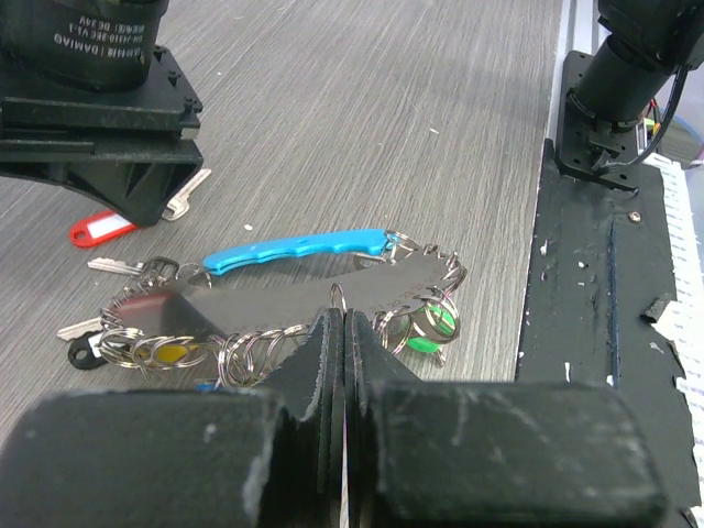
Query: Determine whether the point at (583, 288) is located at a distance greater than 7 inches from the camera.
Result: Yes.
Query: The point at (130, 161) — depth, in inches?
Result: 7.6 inches.
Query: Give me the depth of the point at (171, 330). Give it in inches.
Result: 7.4 inches.
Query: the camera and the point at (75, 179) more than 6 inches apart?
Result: Yes.
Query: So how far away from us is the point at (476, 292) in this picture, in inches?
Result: 11.2 inches.
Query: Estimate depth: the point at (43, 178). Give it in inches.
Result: 7.2 inches.
